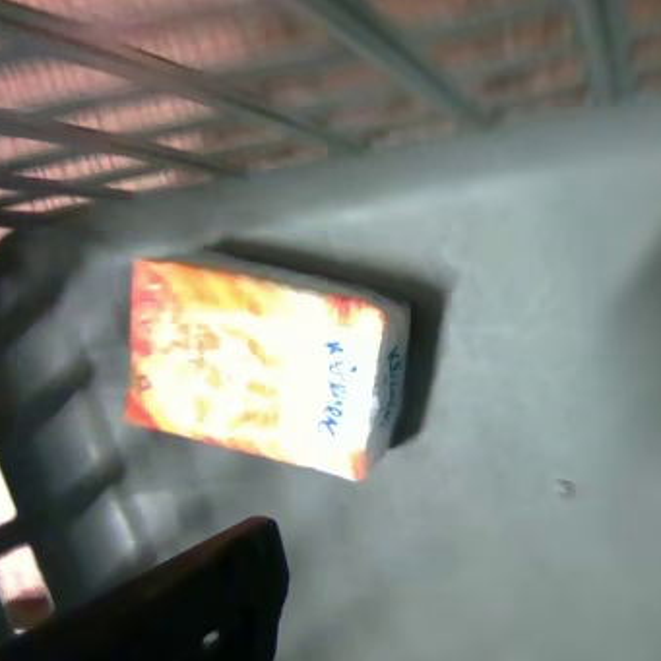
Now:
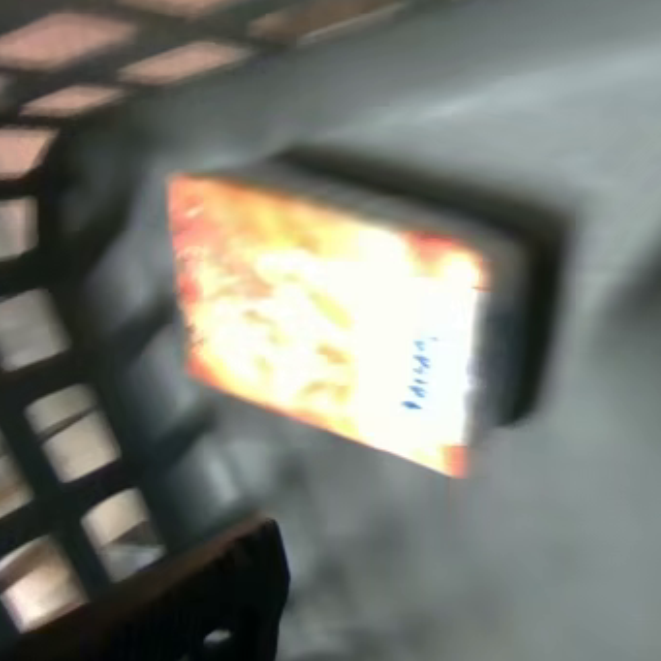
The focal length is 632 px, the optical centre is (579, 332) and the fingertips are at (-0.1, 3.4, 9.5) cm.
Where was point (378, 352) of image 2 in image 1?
[301, 384]
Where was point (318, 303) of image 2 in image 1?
[255, 350]
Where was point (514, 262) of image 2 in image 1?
[404, 319]
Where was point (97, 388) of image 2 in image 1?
[2, 453]
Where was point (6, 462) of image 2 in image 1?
out of view
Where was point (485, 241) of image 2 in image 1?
[385, 303]
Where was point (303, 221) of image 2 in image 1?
[248, 291]
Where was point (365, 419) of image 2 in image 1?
[286, 441]
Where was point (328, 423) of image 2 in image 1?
[256, 447]
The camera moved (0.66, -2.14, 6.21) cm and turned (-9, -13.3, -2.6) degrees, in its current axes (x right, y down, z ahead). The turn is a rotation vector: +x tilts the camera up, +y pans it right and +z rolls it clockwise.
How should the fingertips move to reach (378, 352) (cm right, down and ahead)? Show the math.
Same point in image 1: (301, 384)
Lens distortion: small
Without the rotation = (301, 384) rotated by (9, 13.3, 2.6) degrees = (463, 275)
Parallax in x = 463 − 378 = 85 px
Pixels from centre = 463 − 579 = -116 px
Depth = (focal length × move right − pixels from centre × move ahead) ÷ parallax = (632 × 0.66 − (-116) × 6.21) ÷ 85 = (417.12 − (-720.36)) ÷ 85 = 1137.48 ÷ 85 = 13.4 cm
Right of the camera = (x − centre x) × depth ÷ focal length = (378 − 579) × 13.4 ÷ 632 = -4.3 cm
Down from the camera = (y − centre y) × depth ÷ focal length = (352 − 332) × 13.4 ÷ 632 = 0.4 cm
Offset = (right, down, depth) − fingertips = (-4.3, 0.4, 13.4) − (-0.1, 3.4, 9.5) = (-4.2, -3.0, 3.9) cm
Between the fingers? no
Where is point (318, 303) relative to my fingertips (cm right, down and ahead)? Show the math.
Same point in image 1: (255, 350)
Lens distortion: small
Without the rotation = (255, 350) rotated by (9, 13.3, 2.6) degrees = (423, 242)
Parallax in x = 423 − 318 = 105 px
Pixels from centre = 423 − 579 = -156 px
Depth = (focal length × move right − pixels from centre × move ahead) ÷ parallax = (632 × 0.66 − (-156) × 6.21) ÷ 105 = (417.12 − (-968.76)) ÷ 105 = 1385.88 ÷ 105 = 13.2 cm
Right of the camera = (x − centre x) × depth ÷ focal length = (318 − 579) × 13.2 ÷ 632 = -5.5 cm
Down from the camera = (y − centre y) × depth ÷ focal length = (303 − 332) × 13.2 ÷ 632 = -0.6 cm
Offset = (right, down, depth) − fingertips = (-5.5, -0.6, 13.2) − (-0.1, 3.4, 9.5) = (-5.4, -4.0, 3.7) cm
Between the fingers? no
